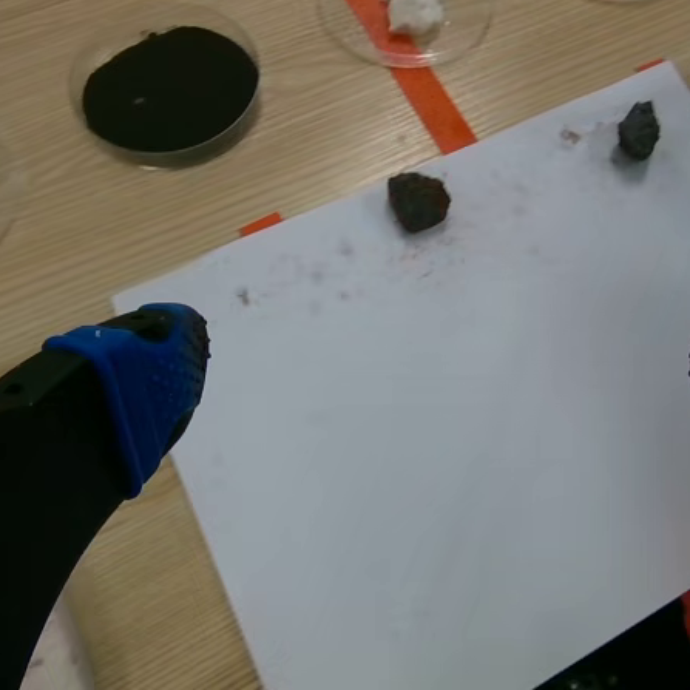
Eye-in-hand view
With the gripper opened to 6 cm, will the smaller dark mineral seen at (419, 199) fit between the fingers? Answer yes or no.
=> Yes
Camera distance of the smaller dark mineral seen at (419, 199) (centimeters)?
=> 26.2 cm
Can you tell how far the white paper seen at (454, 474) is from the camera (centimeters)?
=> 23.7 cm
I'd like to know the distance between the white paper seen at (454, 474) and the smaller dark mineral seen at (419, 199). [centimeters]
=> 11.6 cm
